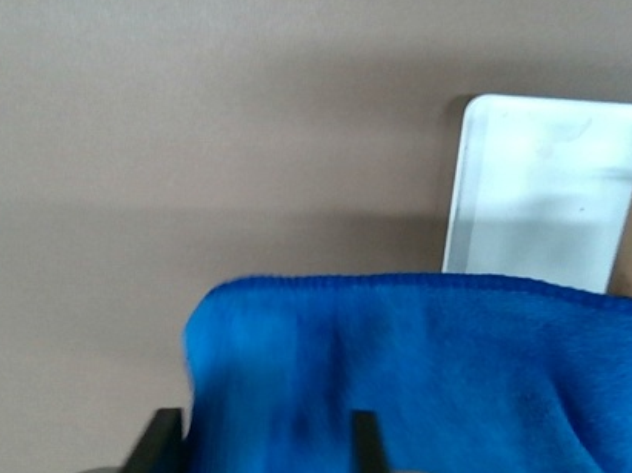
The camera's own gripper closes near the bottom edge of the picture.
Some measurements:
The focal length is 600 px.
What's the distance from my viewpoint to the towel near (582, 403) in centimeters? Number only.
16
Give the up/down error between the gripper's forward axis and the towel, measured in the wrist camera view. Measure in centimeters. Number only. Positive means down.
-2
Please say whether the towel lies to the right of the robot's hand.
yes
